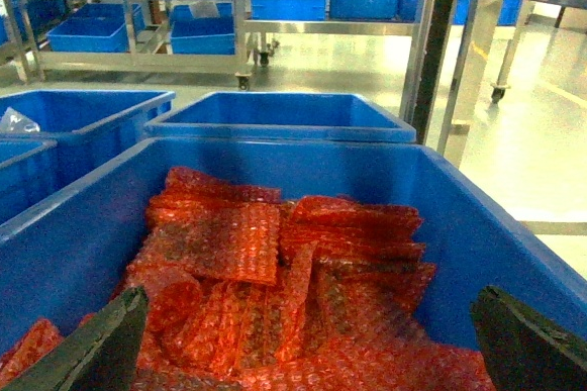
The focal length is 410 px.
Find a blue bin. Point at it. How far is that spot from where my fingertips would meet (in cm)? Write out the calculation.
Where the fingertips would meet: pixel (306, 300), depth ≈ 10.1 cm
Blue bin: pixel (224, 115), depth ≈ 92.0 cm
Ahead = object depth - fingertip depth = 92.0 - 10.1 = 81.9 cm
Right of the fingertips ≈ -11.3 cm
Down from the fingertips ≈ -23.4 cm
Total distance = √(ahead² + right² + down²) = √(81.9² + (-11.3)² + (-23.4)²) = 85.9 cm
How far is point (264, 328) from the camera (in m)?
0.304
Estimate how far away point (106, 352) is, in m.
0.078
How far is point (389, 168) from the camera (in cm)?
50.0
